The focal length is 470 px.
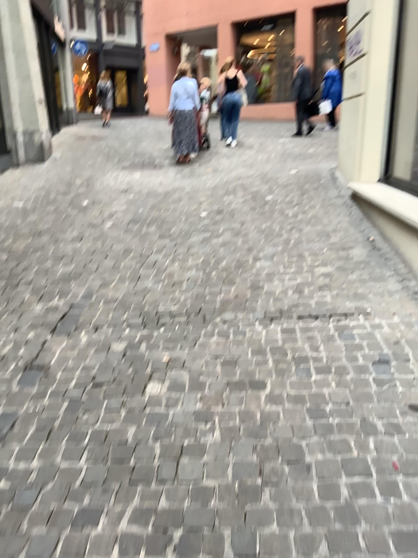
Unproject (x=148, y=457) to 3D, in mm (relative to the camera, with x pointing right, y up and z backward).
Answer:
(-237, -729, -1841)

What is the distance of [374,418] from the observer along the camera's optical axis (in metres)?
1.96

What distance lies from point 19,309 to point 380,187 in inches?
125

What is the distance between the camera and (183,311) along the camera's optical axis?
3031mm

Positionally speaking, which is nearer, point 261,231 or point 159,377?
point 159,377

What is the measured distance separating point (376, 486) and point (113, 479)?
96 centimetres

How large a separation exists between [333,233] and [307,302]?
4.63 ft

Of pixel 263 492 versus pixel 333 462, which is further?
pixel 333 462

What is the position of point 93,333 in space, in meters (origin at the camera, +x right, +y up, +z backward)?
(-0.70, -0.37, -2.85)

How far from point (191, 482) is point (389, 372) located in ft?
3.64

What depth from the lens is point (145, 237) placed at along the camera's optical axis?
4.34 m

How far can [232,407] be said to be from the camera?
210cm

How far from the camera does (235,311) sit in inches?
117

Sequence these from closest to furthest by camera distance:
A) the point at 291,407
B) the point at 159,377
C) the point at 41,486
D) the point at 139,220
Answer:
the point at 41,486, the point at 291,407, the point at 159,377, the point at 139,220

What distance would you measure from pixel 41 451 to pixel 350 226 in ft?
11.1

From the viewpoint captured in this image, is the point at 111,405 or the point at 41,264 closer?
the point at 111,405

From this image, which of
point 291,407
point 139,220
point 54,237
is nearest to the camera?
point 291,407

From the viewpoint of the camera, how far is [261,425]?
1978 mm

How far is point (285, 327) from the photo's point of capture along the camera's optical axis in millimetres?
2750

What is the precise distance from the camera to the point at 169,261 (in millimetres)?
3877

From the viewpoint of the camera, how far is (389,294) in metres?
3.04

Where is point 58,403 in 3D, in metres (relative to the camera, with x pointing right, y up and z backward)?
(-0.71, -0.62, -2.21)

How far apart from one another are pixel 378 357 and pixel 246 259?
1.63m
